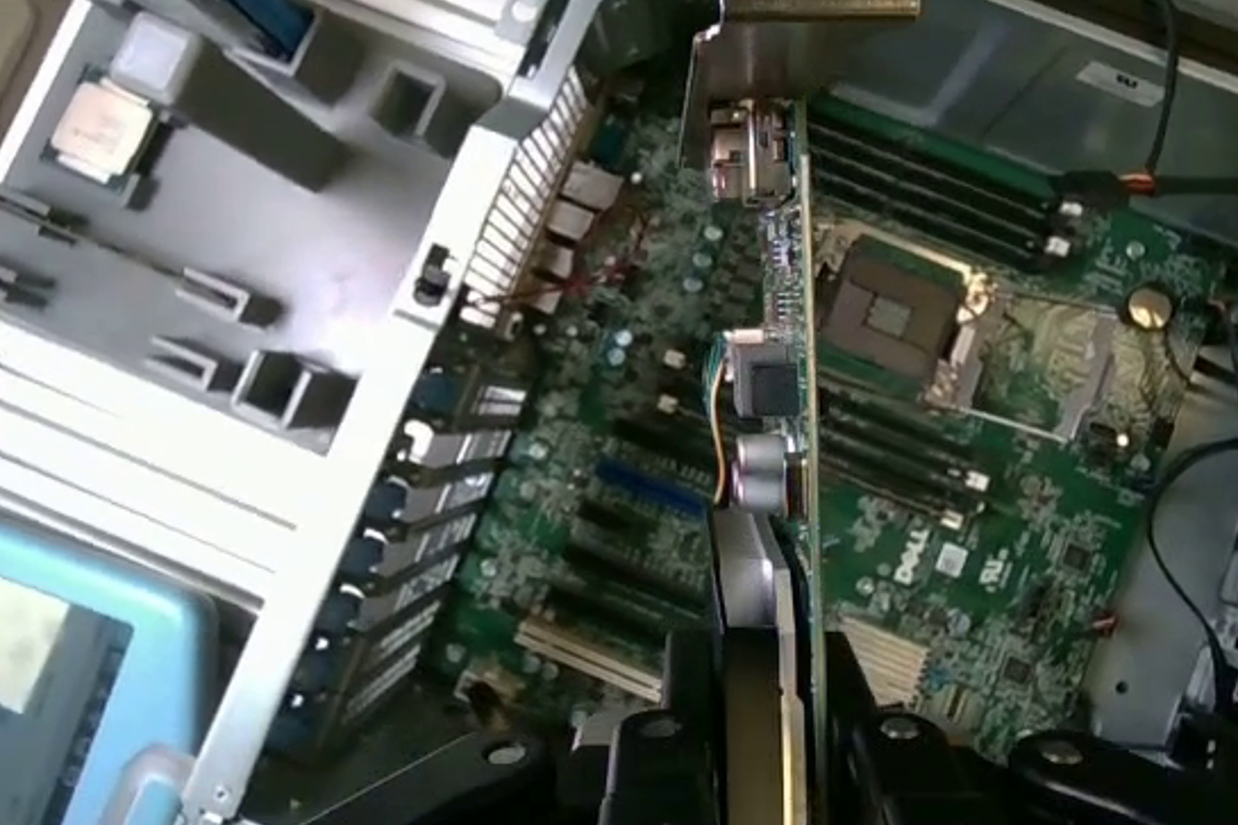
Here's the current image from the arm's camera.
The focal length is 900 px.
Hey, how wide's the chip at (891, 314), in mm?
58 mm
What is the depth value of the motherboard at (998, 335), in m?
0.420 m
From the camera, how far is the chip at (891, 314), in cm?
42.3 cm
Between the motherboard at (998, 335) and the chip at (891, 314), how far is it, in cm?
5.1 cm
